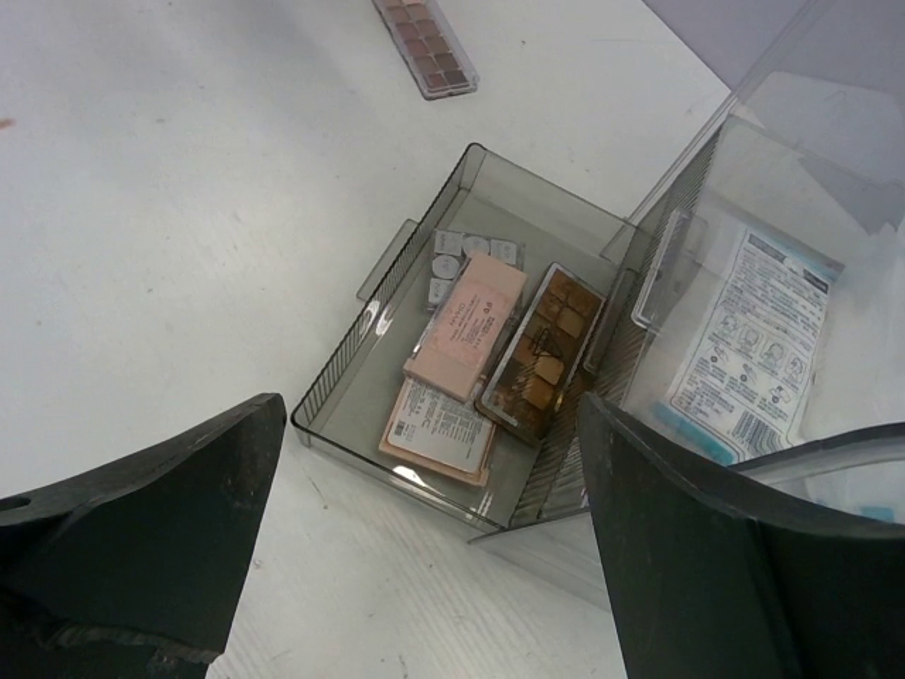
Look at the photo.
Give the depth of the brown palette located at (441, 70) relative to the camera. In cm, please. Reply in plain English.
Answer:
Maybe 48.4 centimetres.
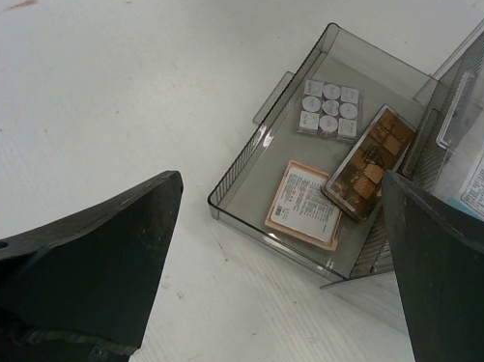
Give the depth of the small reddish stain relative to the camera. In cm, please. Reply in plain English.
Answer:
Maybe 41.2 centimetres.
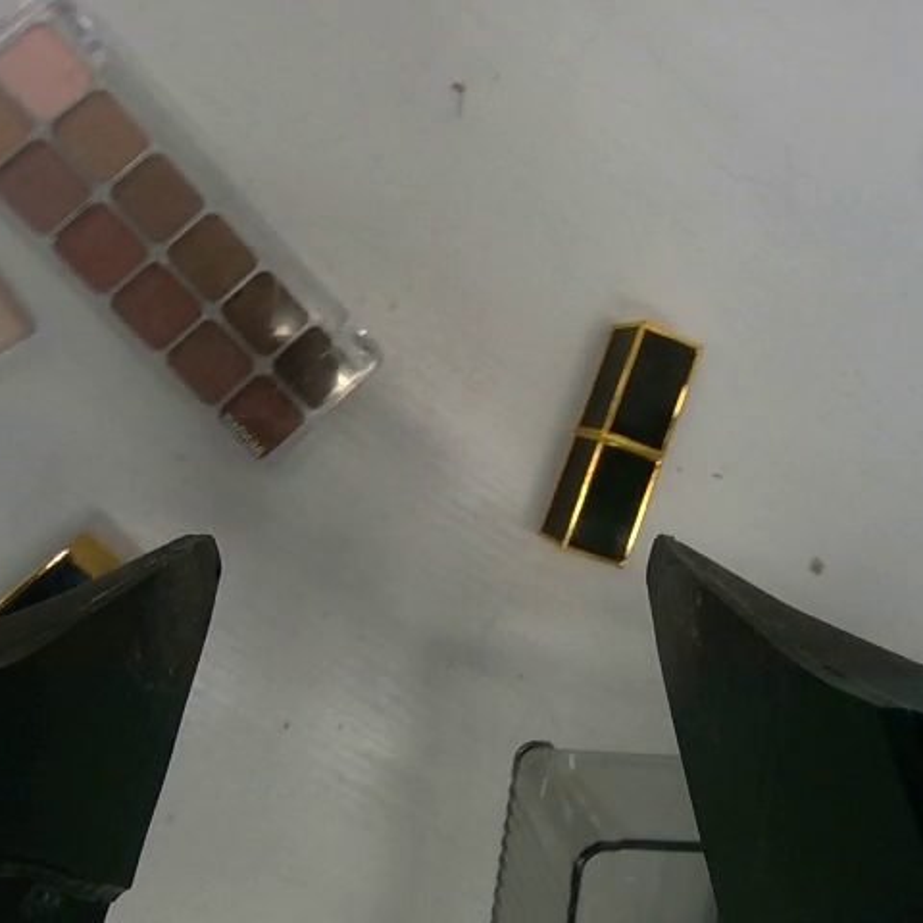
Give the depth of the pink pan palette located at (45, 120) relative to the camera. In cm, please. Reply in plain English.
Answer:
Maybe 19.9 centimetres.
